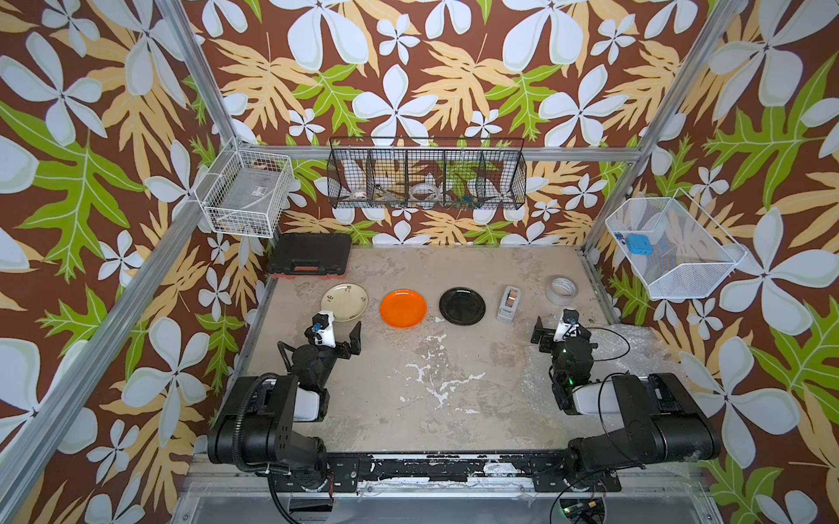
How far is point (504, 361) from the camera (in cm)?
94.3
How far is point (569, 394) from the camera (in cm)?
69.6
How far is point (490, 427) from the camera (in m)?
0.829
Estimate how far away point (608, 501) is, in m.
0.726
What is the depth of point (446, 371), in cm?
92.0
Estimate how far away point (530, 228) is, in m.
1.203
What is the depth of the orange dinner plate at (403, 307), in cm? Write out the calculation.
Real size ≈ 16.4 cm
Endpoints: (378, 307), (428, 307)
Size in pixels = 428 − 378 = 50 px
Focal length ≈ 320 px
Depth = focal length × real size / size in pixels = 320 × 16.4 / 50 = 105.0 cm
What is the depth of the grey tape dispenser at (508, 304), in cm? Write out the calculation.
Real size ≈ 12.8 cm
Endpoints: (502, 322), (515, 286)
Size in pixels = √((515 − 502)² + (322 − 286)²) = 38 px
Depth = focal length × real size / size in pixels = 320 × 12.8 / 38 = 107.8 cm
